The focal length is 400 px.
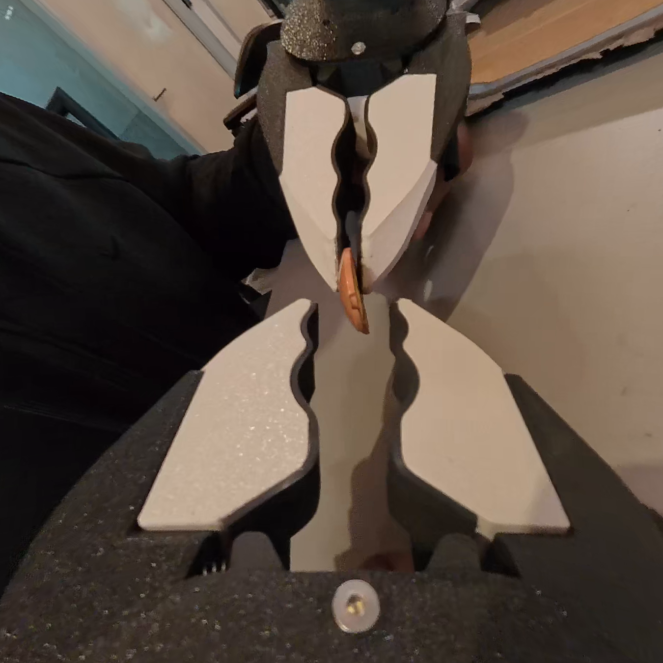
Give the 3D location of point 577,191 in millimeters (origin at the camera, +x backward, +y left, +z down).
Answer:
(-183, -119, -68)

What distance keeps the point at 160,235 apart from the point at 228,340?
0.095 m

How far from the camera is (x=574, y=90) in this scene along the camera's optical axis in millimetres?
220

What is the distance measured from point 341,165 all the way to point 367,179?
0.022 metres

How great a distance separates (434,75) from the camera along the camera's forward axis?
0.157 m

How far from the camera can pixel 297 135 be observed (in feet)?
0.542

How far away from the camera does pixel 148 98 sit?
218.6cm

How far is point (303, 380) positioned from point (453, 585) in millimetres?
58

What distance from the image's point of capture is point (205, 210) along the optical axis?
0.364m

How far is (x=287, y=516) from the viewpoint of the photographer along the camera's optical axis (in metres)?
0.072

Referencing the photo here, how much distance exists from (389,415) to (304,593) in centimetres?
14.4

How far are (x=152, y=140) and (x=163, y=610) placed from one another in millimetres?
2801

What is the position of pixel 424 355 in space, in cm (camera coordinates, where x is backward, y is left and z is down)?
(-9.9, -2.4, 0.6)

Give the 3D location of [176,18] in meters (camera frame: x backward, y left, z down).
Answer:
(-2.621, 0.988, -2.022)

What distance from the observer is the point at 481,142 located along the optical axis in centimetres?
25.2

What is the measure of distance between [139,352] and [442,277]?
7.48 inches

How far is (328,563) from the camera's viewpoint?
0.172 meters

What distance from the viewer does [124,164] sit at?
0.349 m
